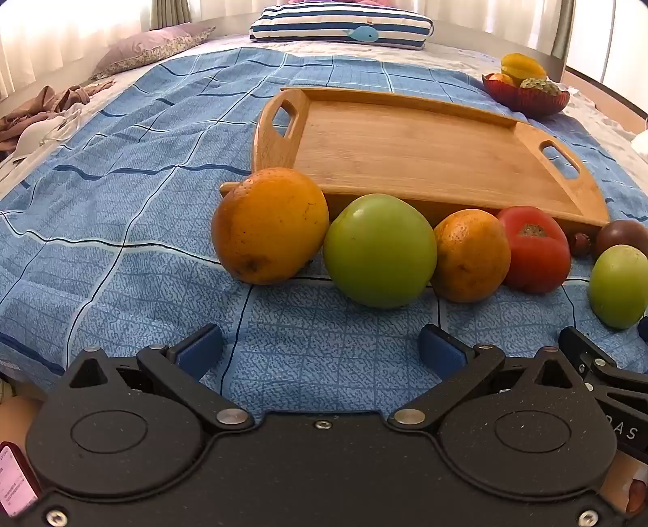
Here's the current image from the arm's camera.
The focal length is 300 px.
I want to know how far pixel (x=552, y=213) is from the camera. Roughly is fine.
19 centimetres
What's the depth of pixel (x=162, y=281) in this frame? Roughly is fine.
16 centimetres
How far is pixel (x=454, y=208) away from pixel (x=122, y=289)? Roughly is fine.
22 centimetres
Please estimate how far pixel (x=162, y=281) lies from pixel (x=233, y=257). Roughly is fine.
6 centimetres
